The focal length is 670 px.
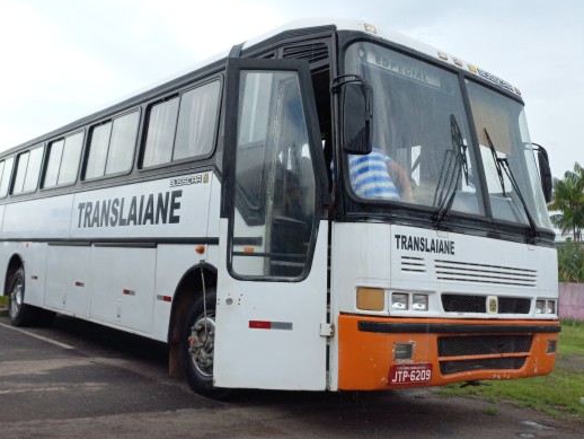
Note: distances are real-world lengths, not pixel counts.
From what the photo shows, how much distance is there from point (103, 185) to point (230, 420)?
14.0 feet

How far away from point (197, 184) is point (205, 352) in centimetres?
162

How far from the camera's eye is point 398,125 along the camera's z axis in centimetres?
533

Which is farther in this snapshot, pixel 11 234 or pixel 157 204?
pixel 11 234

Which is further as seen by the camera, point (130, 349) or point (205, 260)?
point (130, 349)

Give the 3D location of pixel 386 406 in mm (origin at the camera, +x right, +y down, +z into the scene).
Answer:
(894, 1781, 6500)

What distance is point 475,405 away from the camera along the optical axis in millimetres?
6827

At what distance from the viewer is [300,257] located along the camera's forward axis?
5.15 meters

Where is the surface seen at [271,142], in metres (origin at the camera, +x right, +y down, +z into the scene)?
(-0.17, -0.62, 5.47)

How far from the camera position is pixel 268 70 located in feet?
17.7

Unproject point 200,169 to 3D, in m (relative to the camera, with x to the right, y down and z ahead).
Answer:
(-0.90, -0.49, 6.58)

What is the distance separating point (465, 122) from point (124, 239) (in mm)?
4159

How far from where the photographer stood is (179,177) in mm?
6902

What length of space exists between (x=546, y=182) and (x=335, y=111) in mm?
2530

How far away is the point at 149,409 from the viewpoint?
228 inches

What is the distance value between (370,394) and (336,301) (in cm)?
250

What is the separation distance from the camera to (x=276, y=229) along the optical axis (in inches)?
207

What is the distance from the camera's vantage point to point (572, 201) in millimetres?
39800

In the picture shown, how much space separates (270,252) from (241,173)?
2.26 feet

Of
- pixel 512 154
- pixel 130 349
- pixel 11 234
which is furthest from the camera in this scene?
pixel 11 234

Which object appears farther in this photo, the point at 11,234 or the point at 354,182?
the point at 11,234

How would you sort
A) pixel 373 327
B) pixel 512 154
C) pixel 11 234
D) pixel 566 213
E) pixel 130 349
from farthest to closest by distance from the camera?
pixel 566 213, pixel 11 234, pixel 130 349, pixel 512 154, pixel 373 327

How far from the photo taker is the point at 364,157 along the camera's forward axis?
510 centimetres
